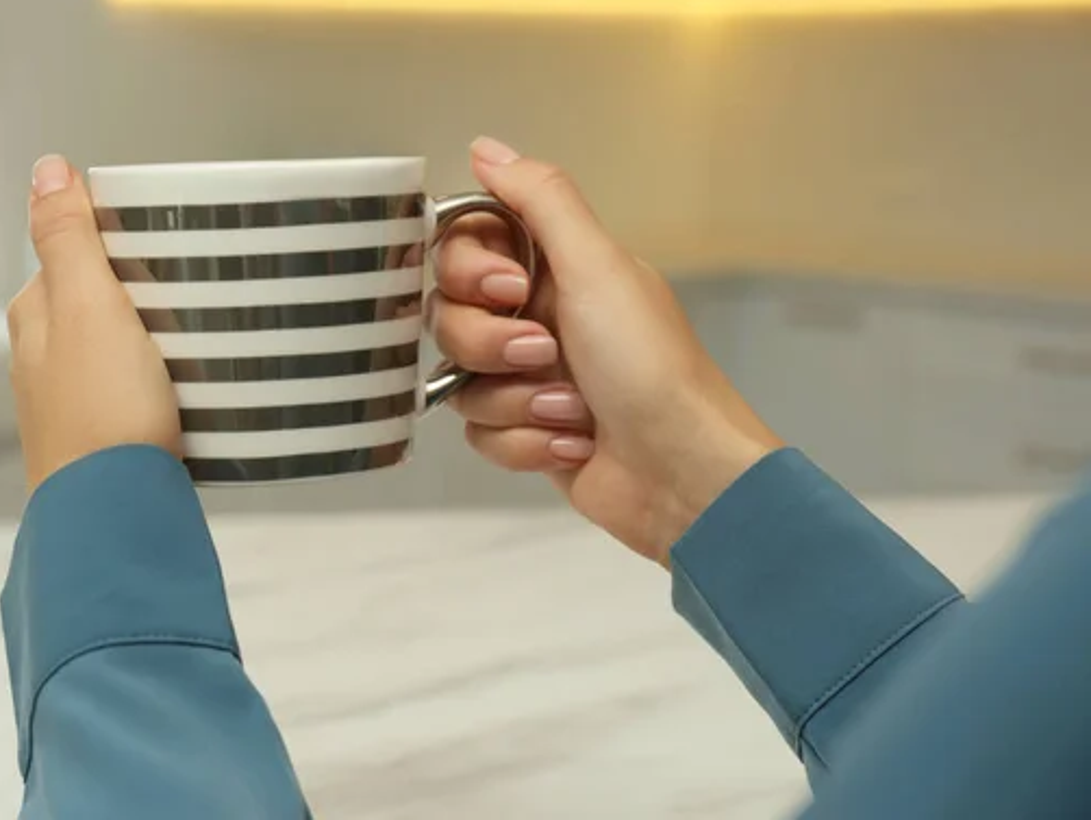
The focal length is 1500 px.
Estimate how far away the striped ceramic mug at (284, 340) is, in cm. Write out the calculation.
Edge pixels: (108, 259), (533, 259)
Physical size ≈ 14.4 cm
Size in the image = 533 - 108 = 425 px
Depth = focal length · physical size / size in the image = 1500 · 14.4 / 425 = 50.8 cm
